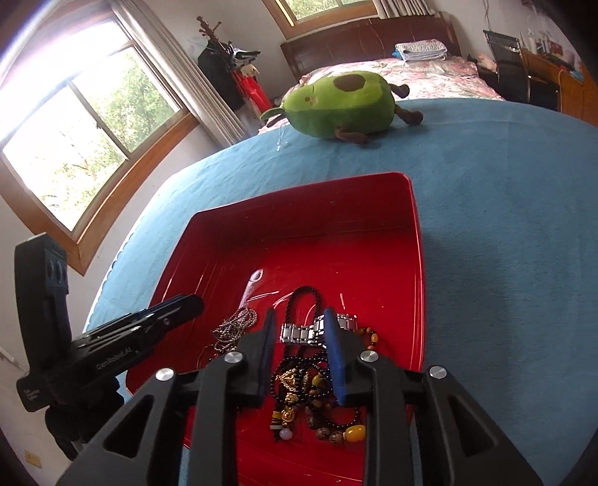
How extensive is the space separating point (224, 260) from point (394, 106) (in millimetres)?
340

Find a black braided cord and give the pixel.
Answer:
(290,307)

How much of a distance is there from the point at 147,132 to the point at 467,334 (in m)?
1.982

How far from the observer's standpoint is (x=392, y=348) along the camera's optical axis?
0.502 ft

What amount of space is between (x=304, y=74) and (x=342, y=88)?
93.69 inches

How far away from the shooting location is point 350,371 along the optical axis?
6.8 centimetres

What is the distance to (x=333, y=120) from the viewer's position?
30.1 centimetres

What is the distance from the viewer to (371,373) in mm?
65

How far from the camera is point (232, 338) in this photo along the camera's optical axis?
214mm

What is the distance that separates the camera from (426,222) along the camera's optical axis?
197mm

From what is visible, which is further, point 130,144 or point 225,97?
point 225,97

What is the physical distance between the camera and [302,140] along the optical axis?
0.396 m

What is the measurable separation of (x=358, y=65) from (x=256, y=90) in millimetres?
976

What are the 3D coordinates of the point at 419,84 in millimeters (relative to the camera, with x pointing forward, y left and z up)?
(1038, -796, 1126)

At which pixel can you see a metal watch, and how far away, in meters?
(299,333), 0.185 meters

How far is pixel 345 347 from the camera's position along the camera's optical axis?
81 mm

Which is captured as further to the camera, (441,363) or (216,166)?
(216,166)

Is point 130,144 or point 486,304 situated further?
point 130,144

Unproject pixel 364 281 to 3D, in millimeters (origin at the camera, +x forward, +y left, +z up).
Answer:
(196, -58, -23)

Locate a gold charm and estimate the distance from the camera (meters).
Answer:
(290, 381), 0.164 meters
